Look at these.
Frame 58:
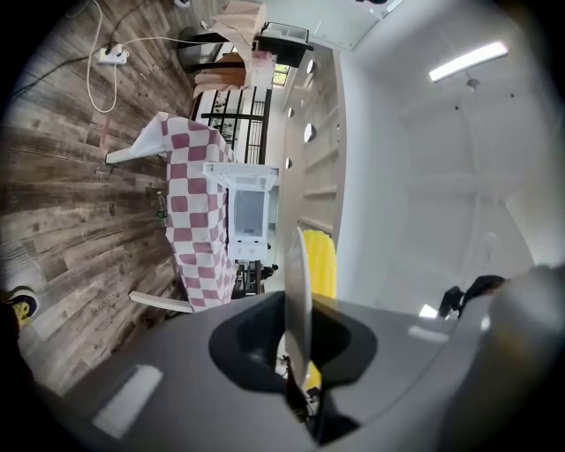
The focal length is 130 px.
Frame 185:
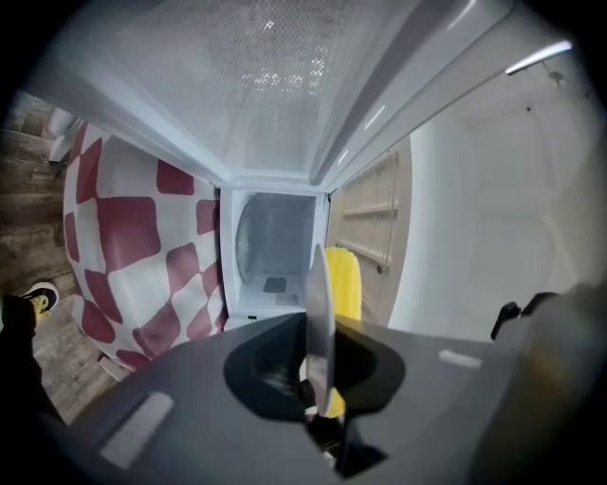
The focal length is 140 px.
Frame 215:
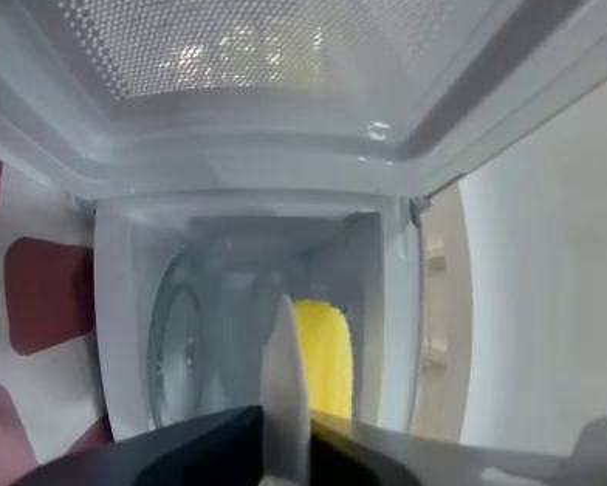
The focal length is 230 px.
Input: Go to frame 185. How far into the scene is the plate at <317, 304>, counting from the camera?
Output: 0.09 meters
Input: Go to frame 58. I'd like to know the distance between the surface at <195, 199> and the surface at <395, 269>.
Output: 3.41 meters
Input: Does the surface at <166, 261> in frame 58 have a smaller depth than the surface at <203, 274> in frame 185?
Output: No
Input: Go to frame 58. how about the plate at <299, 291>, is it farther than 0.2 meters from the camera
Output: No
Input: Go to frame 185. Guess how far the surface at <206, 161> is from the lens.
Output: 0.15 meters
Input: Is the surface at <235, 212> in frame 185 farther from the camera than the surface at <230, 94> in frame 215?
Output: Yes
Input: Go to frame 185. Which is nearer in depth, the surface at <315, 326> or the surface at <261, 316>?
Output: The surface at <315, 326>
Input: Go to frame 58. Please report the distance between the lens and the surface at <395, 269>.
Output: 2.27 meters
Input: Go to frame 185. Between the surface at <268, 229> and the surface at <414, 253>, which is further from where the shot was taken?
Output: The surface at <414, 253>
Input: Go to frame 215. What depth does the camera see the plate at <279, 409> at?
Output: 0.08 meters
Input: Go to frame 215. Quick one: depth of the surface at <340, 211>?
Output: 0.17 meters
